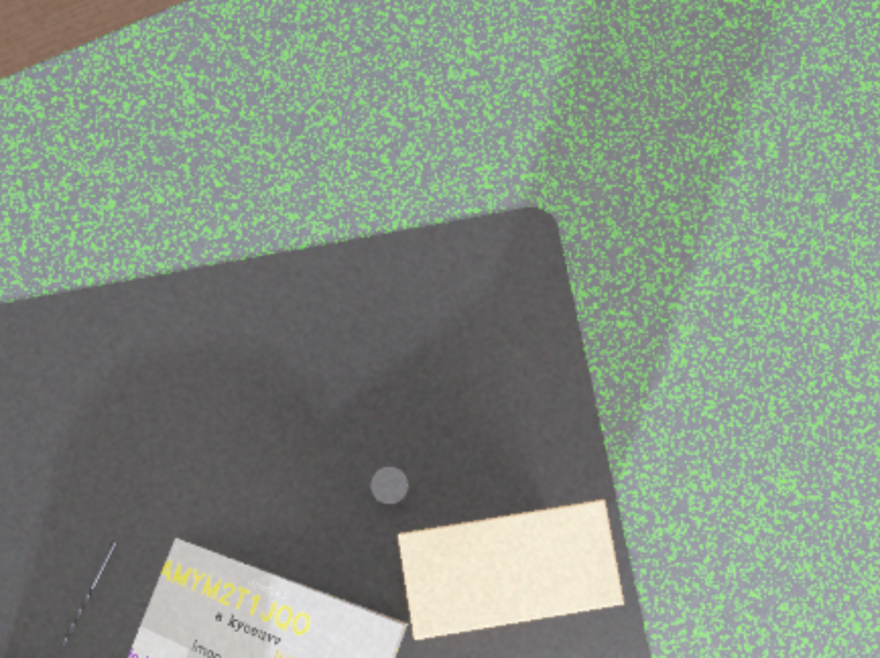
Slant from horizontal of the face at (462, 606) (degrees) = 0°
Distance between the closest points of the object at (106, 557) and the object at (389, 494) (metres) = 0.142 meters
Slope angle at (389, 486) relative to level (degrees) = 0°
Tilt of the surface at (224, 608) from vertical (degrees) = 50°
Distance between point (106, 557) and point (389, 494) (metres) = 0.159 meters
